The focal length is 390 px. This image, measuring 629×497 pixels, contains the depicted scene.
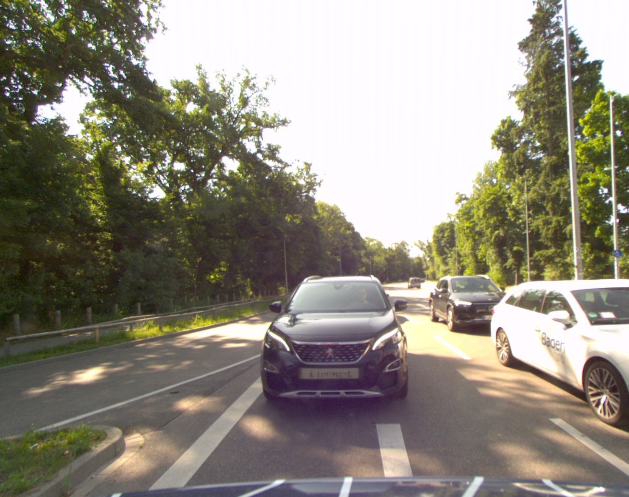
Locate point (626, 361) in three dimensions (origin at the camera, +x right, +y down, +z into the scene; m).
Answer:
(2.94, 1.06, 3.29)

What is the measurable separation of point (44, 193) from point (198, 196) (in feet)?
50.9

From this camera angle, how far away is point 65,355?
35.1 ft

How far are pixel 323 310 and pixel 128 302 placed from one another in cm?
1715

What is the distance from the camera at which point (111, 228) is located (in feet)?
73.3

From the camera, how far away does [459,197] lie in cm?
7218

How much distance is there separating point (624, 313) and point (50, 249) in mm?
19857

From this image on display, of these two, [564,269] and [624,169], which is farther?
[564,269]

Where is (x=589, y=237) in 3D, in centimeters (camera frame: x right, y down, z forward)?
(2513, -100, 3320)

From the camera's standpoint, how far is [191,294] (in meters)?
27.3

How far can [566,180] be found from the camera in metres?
33.3

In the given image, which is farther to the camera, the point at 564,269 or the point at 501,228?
the point at 501,228

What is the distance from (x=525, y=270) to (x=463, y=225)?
80.4 feet

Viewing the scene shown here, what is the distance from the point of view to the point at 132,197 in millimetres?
24728

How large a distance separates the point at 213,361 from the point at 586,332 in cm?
723

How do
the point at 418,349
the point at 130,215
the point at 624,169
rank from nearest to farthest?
the point at 418,349
the point at 130,215
the point at 624,169

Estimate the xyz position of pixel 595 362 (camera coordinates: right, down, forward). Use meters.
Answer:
(2.88, 1.16, 3.60)

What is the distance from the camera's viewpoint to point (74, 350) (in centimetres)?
1142

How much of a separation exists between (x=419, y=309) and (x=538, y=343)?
15493 millimetres

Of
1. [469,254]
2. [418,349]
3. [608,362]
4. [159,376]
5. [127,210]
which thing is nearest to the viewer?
[608,362]

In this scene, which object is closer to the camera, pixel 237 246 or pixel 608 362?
pixel 608 362

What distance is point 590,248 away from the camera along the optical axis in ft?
103

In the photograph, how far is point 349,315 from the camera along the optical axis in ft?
20.3
